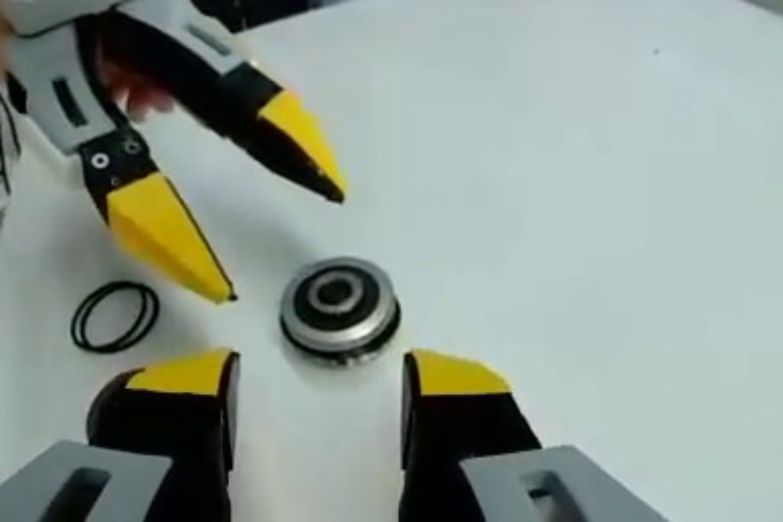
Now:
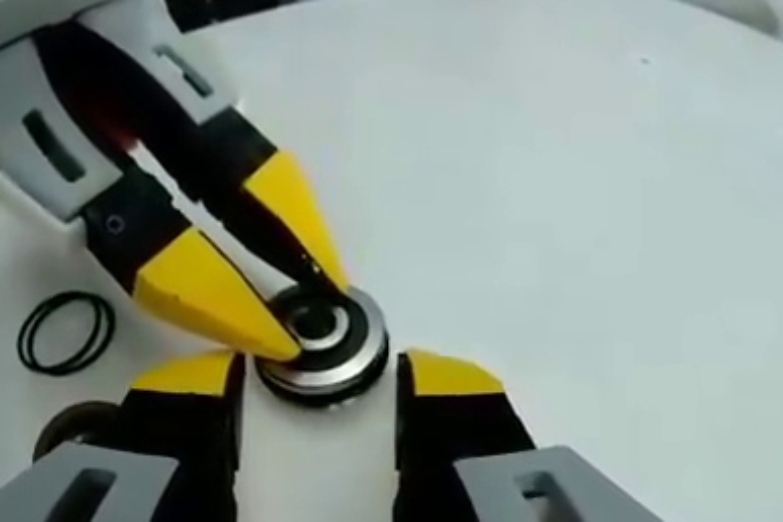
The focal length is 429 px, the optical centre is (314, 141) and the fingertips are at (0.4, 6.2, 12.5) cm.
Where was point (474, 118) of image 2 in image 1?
[487, 112]
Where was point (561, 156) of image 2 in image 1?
[568, 145]
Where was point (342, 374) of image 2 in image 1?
[355, 334]
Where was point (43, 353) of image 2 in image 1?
[94, 334]
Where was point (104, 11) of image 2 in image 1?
[137, 2]
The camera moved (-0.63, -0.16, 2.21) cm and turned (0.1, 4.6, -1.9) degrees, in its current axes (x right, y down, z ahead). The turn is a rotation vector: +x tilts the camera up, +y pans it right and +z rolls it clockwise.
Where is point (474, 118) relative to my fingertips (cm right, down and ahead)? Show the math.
In image 1: (487, 112)
Lens distortion: too large to triangulate
Depth ≈ 27.1 cm
Right of the camera ≈ 10.6 cm
Down from the camera ≈ -1.5 cm
From the fingertips = (right, down, depth) - fingertips = (10.6, -1.5, 27.1) - (0.4, 6.2, 12.5) = (10.2, -7.7, 14.6) cm
Would closing now pinch that exact spot? no
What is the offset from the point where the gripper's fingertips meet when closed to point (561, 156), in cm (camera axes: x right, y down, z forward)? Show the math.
In image 1: (568, 145)
Lens distortion: too large to triangulate
Depth ≈ 22.1 cm
Right of the camera ≈ 14.4 cm
Down from the camera ≈ 0.9 cm
From the fingertips = (right, down, depth) - fingertips = (14.4, 0.9, 22.1) - (0.4, 6.2, 12.5) = (14.0, -5.3, 9.6) cm
Would closing now pinch that exact spot? no
